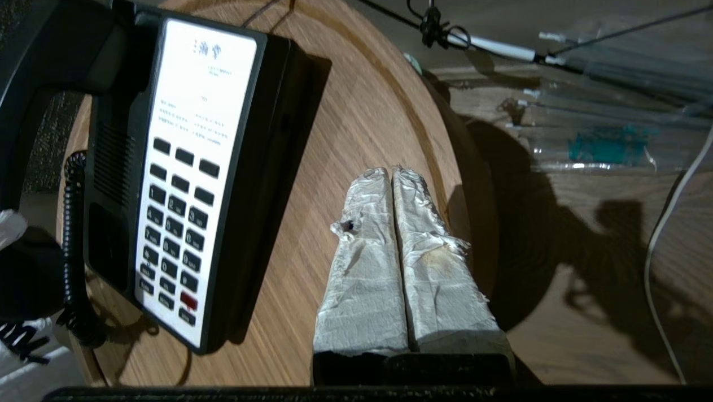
Q: Guess how far pixel [180, 285] is from the lens. (in cm)
A: The range from the camera to pixel [180, 285] is 23.6 centimetres.
Q: What distance is there between pixel [75, 21] and pixel [204, 167], in cm?
A: Straight-line distance, pixel [75, 21] to pixel [204, 167]: 10.4 centimetres.
Q: I'd like the distance from the camera to pixel [75, 21]. (in cm)
A: Pixel [75, 21] sits 19.7 centimetres from the camera.
